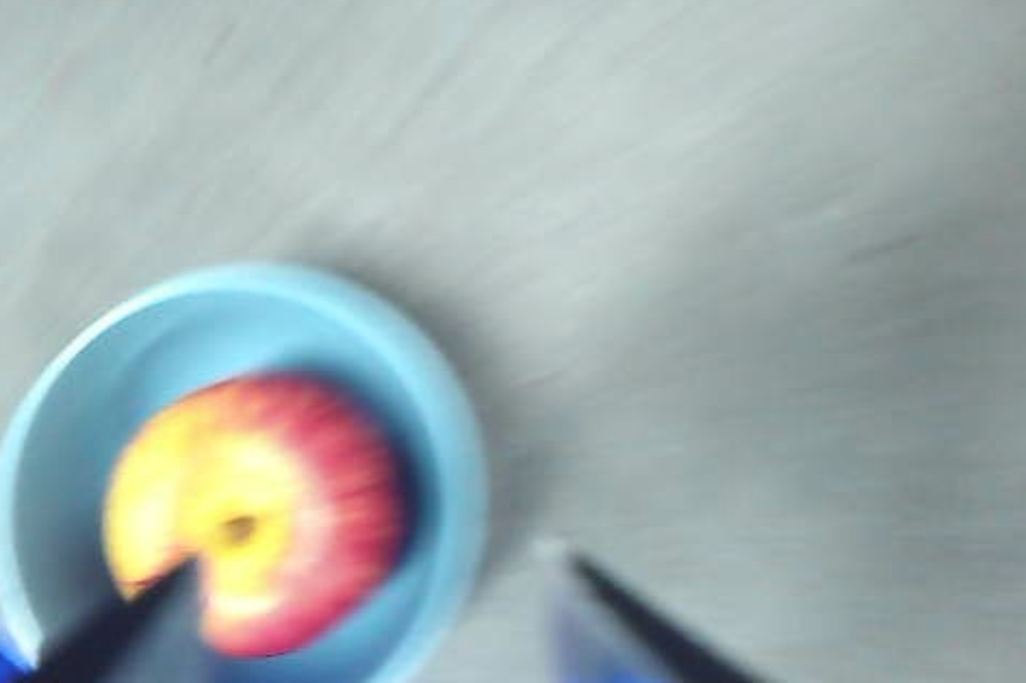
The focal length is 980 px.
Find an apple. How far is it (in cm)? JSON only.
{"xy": [263, 475], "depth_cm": 23.8}
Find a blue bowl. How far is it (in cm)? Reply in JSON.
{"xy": [228, 321], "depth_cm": 27.7}
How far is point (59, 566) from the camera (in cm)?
26.4
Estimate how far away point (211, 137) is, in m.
0.312
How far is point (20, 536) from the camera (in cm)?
25.4
